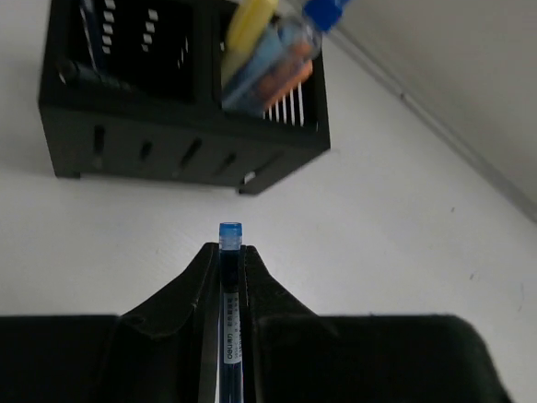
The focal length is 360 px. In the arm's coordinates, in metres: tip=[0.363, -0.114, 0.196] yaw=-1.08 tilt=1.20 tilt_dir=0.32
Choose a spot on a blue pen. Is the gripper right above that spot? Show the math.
Blue pen: at (230, 231)
Spot straight below the gripper: (152, 285)
Offset right in the image ~ -0.002 m
Offset up in the image ~ 0.008 m
Image right, in the arm's axes = (cos(yaw), sin(yaw)) = (cos(-1.08), sin(-1.08)) = (0.471, -0.882)
Image up, in the arm's axes = (-sin(yaw), cos(yaw)) = (0.882, 0.471)
Move = offset right * image right + offset up * image up = -0.002 * (0.471, -0.882) + 0.008 * (0.882, 0.471) = (0.006, 0.006) m
Target = tip + move = (0.363, -0.114) + (0.006, 0.006) = (0.369, -0.108) m
Distance to move = sqrt(0.006**2 + 0.006**2) = 0.008 m
Lined up (within 0.02 m)? 0.008 < 0.02, so yes
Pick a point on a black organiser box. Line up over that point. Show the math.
Black organiser box: at (165, 129)
Spot straight below the gripper: (152, 285)
Offset right in the image ~ -0.019 m (measured in the arm's xy plane; from this camera angle, the point appears right of the landing spot)
Offset up in the image ~ 0.085 m
Image right, in the arm's axes = (cos(yaw), sin(yaw)) = (cos(-1.08), sin(-1.08)) = (0.471, -0.882)
Image up, in the arm's axes = (-sin(yaw), cos(yaw)) = (0.882, 0.471)
Move = offset right * image right + offset up * image up = -0.019 * (0.471, -0.882) + 0.085 * (0.882, 0.471) = (0.066, 0.057) m
Target = tip + move = (0.363, -0.114) + (0.066, 0.057) = (0.429, -0.057) m
Distance to move = sqrt(0.066**2 + 0.057**2) = 0.087 m
Lined up to begin with (within 0.02 m)? 0.087 >= 0.02, so no
